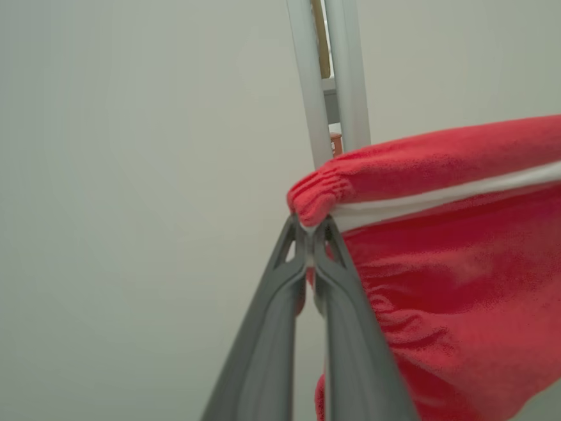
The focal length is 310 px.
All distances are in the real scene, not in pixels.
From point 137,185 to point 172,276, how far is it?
0.13m

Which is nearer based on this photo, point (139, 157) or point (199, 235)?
point (139, 157)

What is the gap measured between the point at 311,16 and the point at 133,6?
0.21 m

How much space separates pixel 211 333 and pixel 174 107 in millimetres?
308

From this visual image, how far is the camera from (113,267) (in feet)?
1.32

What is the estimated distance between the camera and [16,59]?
33.7cm

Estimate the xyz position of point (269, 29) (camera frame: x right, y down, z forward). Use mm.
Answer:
(-13, -223, 379)

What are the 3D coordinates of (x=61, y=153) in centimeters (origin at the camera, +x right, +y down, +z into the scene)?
(-25.1, -6.5, 36.5)

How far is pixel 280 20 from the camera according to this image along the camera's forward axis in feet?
1.25

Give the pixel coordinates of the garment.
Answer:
(485,272)

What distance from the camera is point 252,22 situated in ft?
1.23

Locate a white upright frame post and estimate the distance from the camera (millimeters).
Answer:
(349, 69), 402 millimeters

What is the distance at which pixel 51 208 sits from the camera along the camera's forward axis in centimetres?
37.4

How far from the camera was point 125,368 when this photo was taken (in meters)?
0.43

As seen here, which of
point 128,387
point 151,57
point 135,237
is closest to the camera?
point 151,57

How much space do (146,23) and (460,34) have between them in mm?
414

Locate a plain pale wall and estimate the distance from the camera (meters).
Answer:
(50, 176), 0.367 meters

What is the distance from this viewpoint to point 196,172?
399mm

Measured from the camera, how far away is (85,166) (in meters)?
0.37

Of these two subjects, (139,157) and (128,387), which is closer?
(139,157)
